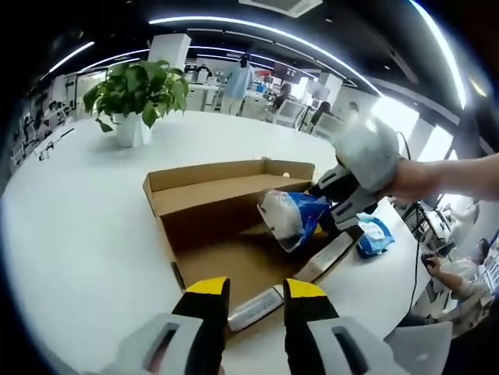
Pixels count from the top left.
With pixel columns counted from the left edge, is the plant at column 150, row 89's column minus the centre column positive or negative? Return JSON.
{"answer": "negative"}
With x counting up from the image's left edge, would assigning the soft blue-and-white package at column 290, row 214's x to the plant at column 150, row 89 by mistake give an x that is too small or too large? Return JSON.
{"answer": "too large"}
